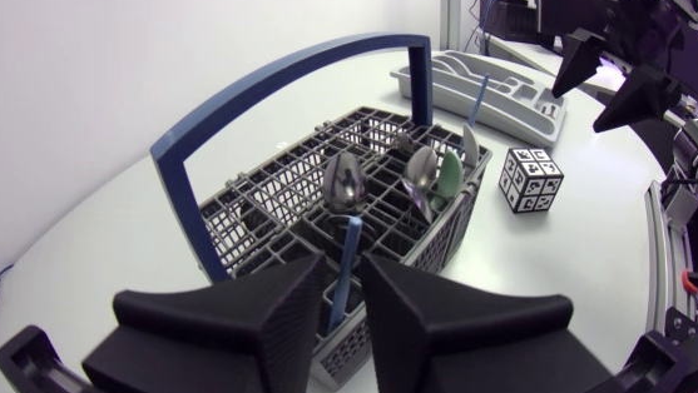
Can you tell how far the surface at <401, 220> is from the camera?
about 17.4 cm
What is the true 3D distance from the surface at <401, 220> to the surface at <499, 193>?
about 24.4 cm
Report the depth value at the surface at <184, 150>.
about 9.8 cm
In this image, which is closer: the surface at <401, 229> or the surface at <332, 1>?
the surface at <401, 229>
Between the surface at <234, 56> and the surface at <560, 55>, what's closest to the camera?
the surface at <234, 56>
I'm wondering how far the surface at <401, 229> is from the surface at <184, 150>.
about 12.8 cm
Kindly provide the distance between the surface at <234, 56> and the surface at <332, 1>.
about 36.1 cm
